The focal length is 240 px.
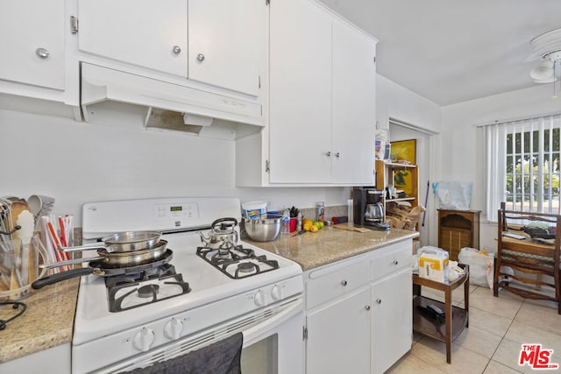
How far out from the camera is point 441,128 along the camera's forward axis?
3895mm

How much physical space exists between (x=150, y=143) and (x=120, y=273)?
73 cm

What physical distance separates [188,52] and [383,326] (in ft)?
6.22

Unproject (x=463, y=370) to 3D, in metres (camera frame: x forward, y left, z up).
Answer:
(1.71, -1.27, -1.28)

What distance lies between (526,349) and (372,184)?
1.72 meters

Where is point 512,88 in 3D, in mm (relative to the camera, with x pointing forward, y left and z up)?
(3182, -3014, 1276)

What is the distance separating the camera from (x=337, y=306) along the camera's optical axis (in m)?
1.27

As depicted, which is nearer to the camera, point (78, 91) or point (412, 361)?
point (78, 91)

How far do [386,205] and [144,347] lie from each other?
2680 millimetres

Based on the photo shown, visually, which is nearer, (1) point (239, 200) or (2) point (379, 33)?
(1) point (239, 200)

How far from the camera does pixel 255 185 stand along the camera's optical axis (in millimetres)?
1496

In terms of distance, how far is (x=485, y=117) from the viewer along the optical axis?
3496 millimetres

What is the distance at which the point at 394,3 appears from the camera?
66.5 inches

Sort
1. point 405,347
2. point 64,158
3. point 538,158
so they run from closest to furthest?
point 64,158, point 405,347, point 538,158

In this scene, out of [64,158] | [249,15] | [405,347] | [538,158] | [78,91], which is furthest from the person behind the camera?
[538,158]

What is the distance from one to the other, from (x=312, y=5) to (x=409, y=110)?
216cm

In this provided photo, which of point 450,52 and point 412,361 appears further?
point 450,52

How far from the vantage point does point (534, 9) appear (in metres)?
1.72

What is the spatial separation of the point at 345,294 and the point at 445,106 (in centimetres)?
386

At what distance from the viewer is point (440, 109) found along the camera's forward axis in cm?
388

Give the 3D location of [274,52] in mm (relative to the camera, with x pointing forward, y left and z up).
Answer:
(1464, 34, 807)

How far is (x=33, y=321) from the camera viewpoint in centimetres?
65

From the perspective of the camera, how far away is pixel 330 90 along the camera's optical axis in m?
1.76
